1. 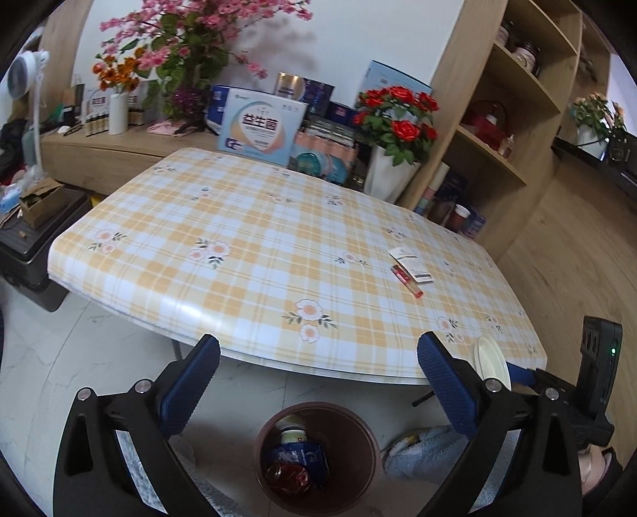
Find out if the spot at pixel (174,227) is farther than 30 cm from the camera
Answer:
yes
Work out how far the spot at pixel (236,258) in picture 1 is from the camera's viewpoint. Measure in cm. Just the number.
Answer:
37.0
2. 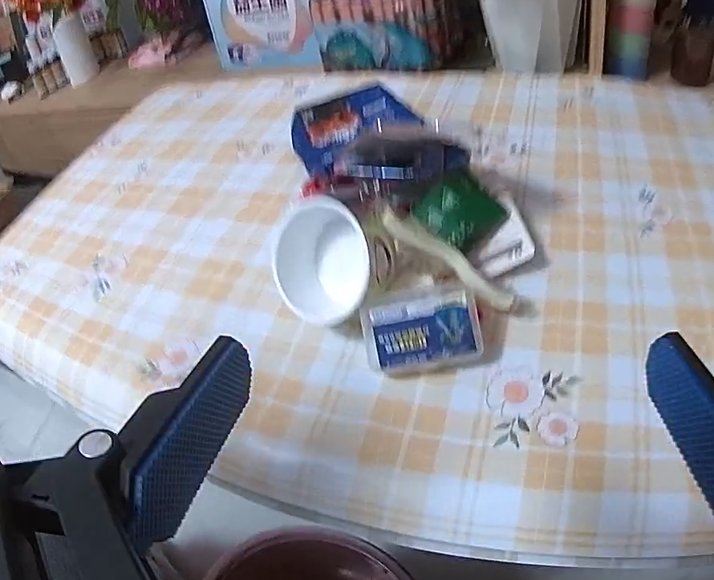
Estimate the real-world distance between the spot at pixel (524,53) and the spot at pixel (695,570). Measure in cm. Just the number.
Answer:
84.5
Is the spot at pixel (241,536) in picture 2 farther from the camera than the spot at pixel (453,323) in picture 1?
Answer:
yes
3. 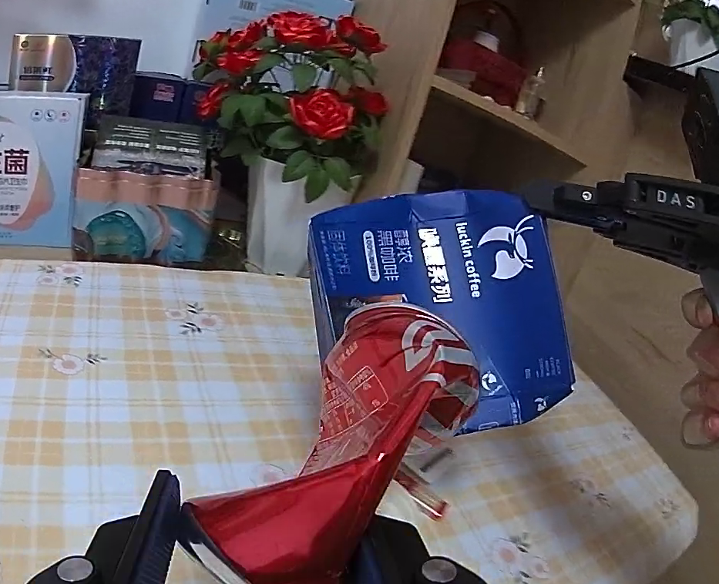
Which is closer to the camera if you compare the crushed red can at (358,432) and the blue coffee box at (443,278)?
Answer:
crushed red can
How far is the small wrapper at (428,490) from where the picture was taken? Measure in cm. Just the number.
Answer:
40.5
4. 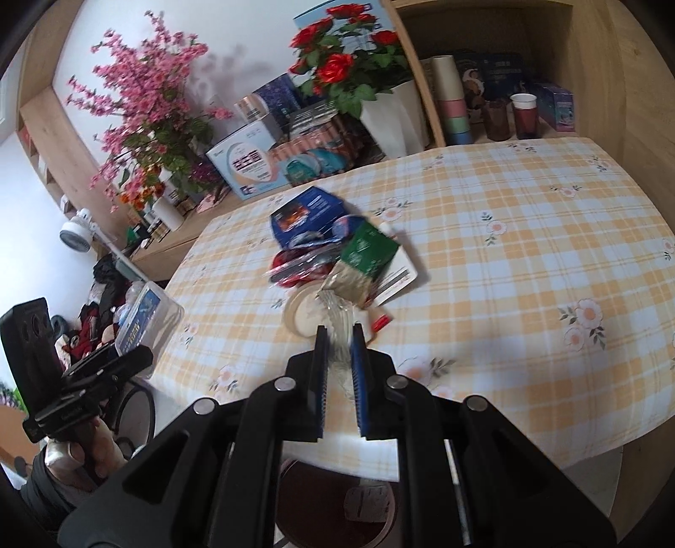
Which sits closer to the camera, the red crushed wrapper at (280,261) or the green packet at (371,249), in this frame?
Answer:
green packet
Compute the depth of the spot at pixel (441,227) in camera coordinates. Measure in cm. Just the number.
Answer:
35.9
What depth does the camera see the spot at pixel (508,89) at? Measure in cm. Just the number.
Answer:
51.3
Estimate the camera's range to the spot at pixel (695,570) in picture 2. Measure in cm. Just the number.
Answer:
53.9
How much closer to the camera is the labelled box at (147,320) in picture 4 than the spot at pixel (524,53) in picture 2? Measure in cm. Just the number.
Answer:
44.9
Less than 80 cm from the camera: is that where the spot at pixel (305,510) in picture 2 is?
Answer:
yes
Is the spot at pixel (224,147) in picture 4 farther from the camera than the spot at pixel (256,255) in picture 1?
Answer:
yes
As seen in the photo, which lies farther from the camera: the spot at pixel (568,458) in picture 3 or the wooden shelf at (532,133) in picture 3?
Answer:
wooden shelf at (532,133) in picture 3
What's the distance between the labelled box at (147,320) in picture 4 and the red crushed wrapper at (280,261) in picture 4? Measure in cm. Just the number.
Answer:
21.6
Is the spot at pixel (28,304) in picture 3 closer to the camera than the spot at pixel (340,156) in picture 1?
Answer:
yes
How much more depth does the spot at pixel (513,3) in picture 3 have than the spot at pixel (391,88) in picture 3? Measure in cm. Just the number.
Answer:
25.6
